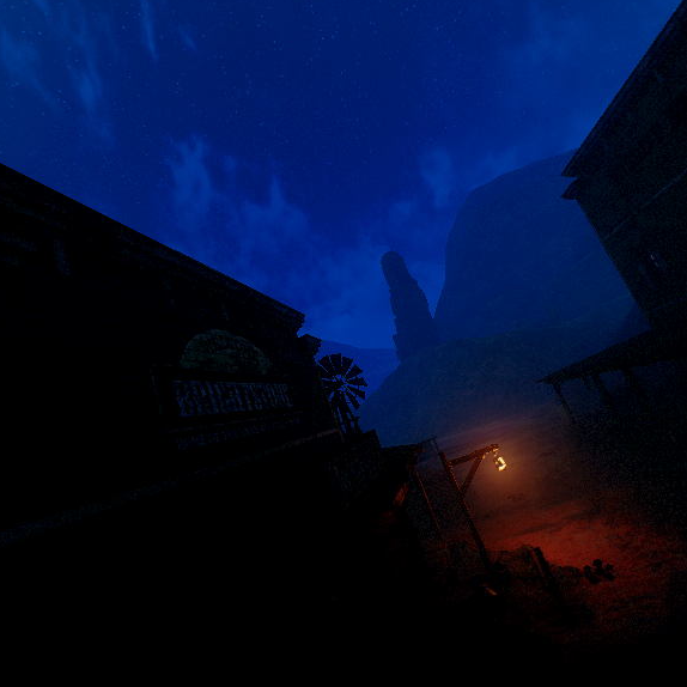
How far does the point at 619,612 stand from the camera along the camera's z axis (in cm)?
716

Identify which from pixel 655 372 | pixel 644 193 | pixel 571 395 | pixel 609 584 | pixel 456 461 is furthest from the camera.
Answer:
pixel 571 395

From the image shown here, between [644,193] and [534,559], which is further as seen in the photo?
[644,193]

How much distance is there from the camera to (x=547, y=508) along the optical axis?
13278 mm

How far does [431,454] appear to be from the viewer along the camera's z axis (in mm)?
28161

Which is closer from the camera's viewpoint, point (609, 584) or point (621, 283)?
point (609, 584)

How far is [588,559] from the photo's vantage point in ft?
30.5

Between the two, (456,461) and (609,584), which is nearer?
(609,584)

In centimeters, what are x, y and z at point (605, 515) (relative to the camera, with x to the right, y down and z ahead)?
(763, 501, 1112)

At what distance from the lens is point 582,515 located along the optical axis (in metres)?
11.7

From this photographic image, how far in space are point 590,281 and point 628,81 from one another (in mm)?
68069

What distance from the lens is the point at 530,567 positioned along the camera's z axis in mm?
9609

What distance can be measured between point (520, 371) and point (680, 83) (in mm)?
41519

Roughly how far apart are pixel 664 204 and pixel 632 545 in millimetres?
12711

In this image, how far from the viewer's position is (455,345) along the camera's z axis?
209 ft

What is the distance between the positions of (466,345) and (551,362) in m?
14.5

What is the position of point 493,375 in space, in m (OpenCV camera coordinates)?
(20.51, 4.31, 52.05)

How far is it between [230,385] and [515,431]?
30.1 meters

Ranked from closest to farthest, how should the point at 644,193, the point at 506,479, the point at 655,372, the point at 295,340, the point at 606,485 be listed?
the point at 295,340 < the point at 606,485 < the point at 644,193 < the point at 506,479 < the point at 655,372

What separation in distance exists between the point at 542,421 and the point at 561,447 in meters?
11.3

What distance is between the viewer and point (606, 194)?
56.0ft

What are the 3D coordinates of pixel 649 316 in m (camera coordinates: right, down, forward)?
(14.14, -1.25, 17.44)

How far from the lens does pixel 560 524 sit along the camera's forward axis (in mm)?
11611
